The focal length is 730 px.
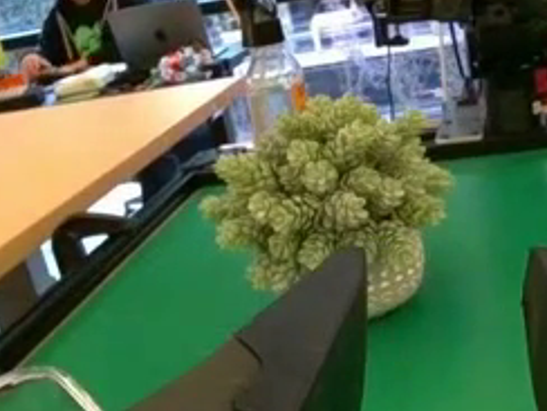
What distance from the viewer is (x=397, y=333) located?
463 millimetres

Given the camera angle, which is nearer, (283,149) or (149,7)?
(283,149)

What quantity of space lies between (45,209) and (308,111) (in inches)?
17.24

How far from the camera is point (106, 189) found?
92.9cm

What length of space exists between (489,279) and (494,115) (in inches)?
11.48

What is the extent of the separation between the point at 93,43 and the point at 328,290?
9.746ft

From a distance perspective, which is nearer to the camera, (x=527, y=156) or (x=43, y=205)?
(x=527, y=156)

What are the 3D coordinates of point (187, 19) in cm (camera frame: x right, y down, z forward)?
(-29.7, -65.8, 258.0)

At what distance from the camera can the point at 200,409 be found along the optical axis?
64mm

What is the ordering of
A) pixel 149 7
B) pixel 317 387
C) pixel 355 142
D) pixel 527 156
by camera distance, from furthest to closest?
pixel 149 7
pixel 527 156
pixel 355 142
pixel 317 387

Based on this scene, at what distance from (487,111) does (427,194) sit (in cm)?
34.9

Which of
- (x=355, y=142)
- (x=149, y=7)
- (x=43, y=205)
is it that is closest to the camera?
(x=355, y=142)

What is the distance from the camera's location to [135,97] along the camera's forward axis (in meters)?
1.452

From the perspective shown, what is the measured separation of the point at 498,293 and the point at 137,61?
2.311m

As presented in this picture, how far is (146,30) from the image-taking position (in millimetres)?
2613

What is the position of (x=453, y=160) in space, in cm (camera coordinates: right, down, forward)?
(18.8, -4.7, 73.6)

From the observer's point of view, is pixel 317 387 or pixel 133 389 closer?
pixel 317 387

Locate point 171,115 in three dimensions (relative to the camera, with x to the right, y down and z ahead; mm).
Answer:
(-161, -147, 1204)

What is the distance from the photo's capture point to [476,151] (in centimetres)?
73.7

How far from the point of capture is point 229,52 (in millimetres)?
2518

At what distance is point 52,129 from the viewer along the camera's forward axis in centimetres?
127.8

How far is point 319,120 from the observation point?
46.6 cm
